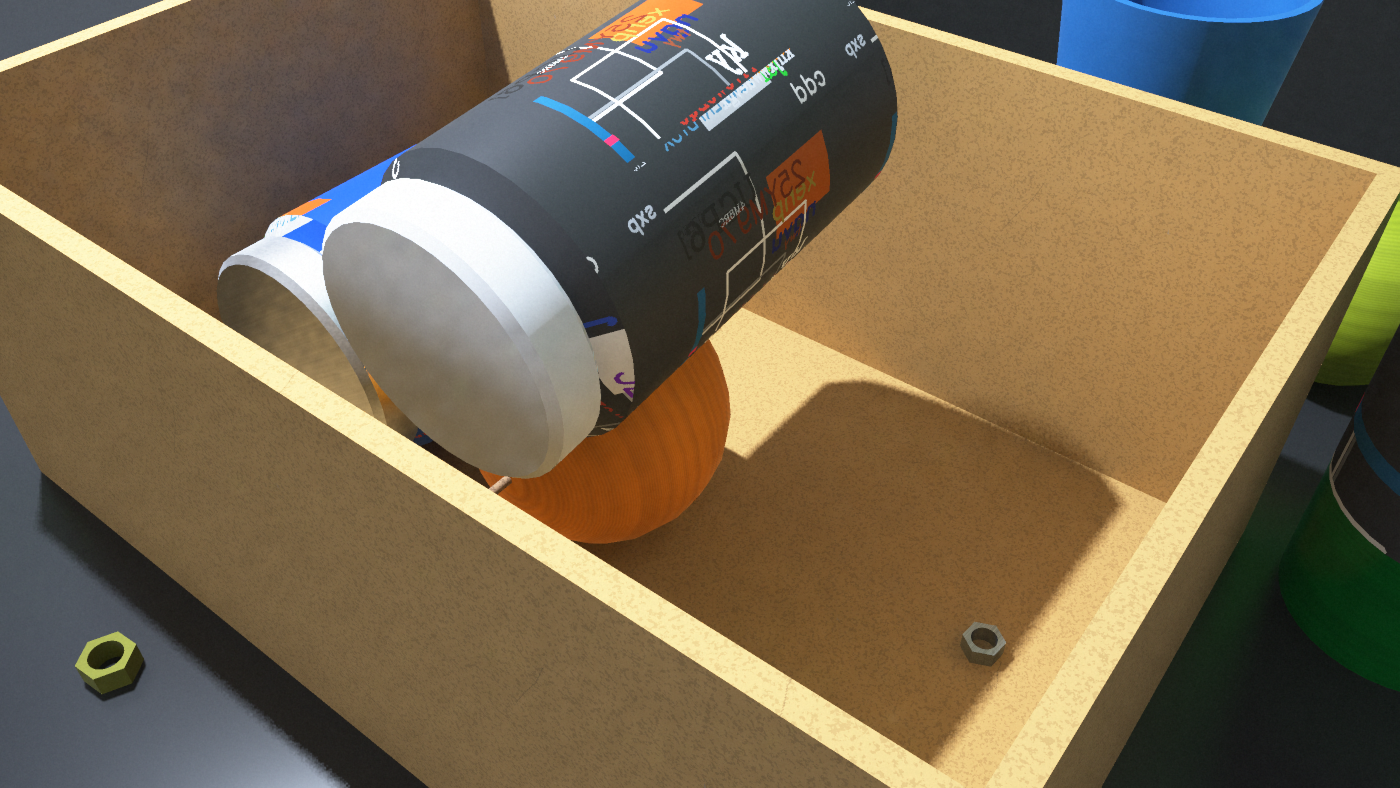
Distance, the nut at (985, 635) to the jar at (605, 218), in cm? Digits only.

15.9

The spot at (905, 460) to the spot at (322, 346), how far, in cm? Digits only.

17.3

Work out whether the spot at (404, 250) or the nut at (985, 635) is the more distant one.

nut at (985, 635)

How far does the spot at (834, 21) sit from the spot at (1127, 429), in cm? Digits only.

15.2

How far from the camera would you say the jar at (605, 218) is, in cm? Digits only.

21.9

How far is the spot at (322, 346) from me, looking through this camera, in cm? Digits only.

30.9

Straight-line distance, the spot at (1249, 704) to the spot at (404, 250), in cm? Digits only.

23.5

